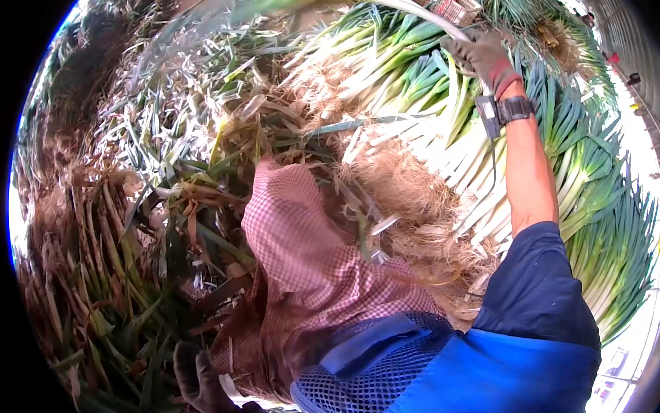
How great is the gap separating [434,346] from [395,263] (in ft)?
1.12

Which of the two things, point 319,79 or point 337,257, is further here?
point 319,79

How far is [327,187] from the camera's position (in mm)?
836

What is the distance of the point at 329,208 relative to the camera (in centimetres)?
82.4

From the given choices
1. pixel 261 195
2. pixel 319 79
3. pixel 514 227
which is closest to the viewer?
pixel 514 227

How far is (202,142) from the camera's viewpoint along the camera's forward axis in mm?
639

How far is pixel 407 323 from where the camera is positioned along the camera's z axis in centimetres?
30.1

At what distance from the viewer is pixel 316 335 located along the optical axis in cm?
37.1

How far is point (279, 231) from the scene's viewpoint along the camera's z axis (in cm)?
36.1

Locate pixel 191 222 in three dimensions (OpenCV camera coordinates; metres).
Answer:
(-0.335, 0.038, 0.463)

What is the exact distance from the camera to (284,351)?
0.39m

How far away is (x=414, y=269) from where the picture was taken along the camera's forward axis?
2.422ft

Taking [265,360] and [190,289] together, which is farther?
[190,289]

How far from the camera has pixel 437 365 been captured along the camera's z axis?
0.17 meters

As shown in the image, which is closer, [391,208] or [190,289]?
[391,208]

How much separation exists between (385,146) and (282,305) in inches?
20.92

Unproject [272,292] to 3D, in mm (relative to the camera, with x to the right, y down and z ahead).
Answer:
(-125, 180, 438)

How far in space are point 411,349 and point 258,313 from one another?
41.2 cm

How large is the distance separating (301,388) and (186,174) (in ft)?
1.87

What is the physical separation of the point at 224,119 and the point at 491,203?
84.4 cm

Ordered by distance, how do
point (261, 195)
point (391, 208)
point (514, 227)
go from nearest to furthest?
point (514, 227), point (261, 195), point (391, 208)

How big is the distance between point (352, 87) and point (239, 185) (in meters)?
0.52

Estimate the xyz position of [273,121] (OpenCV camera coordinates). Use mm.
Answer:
(-219, -319, 784)
